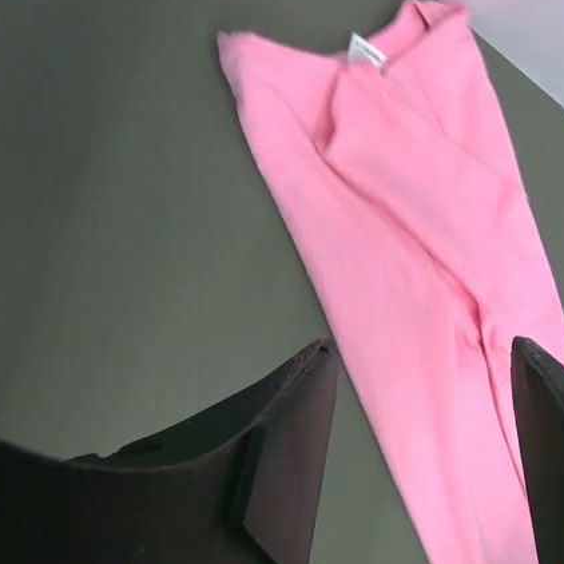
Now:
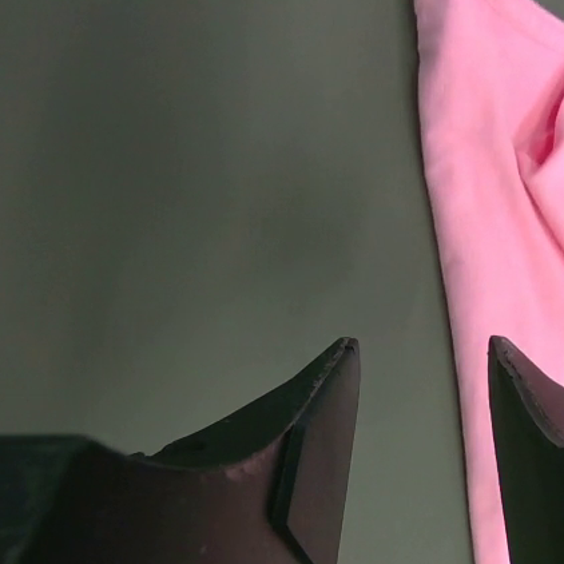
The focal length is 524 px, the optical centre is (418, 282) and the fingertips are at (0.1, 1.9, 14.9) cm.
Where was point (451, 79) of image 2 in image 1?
[257, 109]
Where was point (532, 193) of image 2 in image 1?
[330, 164]
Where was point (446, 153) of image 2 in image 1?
[267, 152]
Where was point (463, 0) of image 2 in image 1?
[249, 64]
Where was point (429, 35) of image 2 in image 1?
[236, 87]
